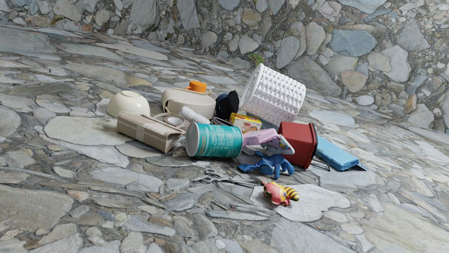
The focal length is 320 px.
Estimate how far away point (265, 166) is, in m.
0.902
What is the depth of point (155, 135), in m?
0.974
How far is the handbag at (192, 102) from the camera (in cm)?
127.5
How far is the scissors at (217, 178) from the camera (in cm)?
83.5
